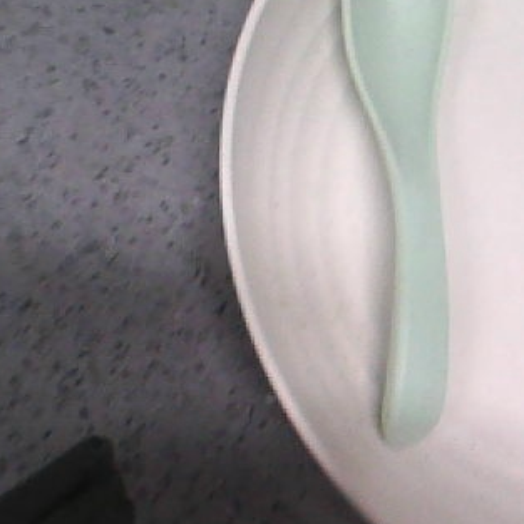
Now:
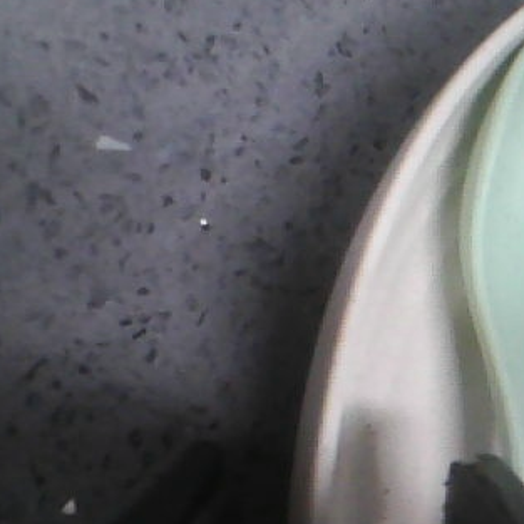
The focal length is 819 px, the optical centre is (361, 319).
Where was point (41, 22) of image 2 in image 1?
[70, 0]
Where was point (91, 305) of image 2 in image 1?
[121, 137]
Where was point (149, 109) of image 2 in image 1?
[137, 31]
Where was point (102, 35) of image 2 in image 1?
out of view
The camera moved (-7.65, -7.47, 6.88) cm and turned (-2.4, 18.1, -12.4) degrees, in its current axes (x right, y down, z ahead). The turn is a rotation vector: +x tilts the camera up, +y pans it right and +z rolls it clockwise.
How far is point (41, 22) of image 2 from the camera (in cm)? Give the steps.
In image 1: (70, 0)
Lens distortion: small
Without the rotation = (70, 0) rotated by (2.4, -18.1, 12.4) degrees = (-176, -198)
Shift in y = -198 − 22 = -220 px
Pixels from centre = -198 − 319 = -517 px
Depth = (focal length × move down − pixels from centre × move ahead) ÷ shift = (819 × (-7.47) − (-517) × 6.88) ÷ (-220) = (-6117.93 − (-3556.96)) ÷ (-220) = -2560.97 ÷ (-220) = 11.6 cm
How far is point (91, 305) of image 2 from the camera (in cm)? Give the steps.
In image 1: (121, 137)
Lens distortion: small
Without the rotation = (121, 137) rotated by (2.4, -18.1, 12.4) degrees = (-143, -17)
Shift in y = -17 − 305 = -322 px
Pixels from centre = -17 − 319 = -336 px
Depth = (focal length × move down − pixels from centre × move ahead) ÷ shift = (819 × (-7.47) − (-336) × 6.88) ÷ (-322) = (-6117.93 − (-2311.68)) ÷ (-322) = -3806.25 ÷ (-322) = 11.8 cm
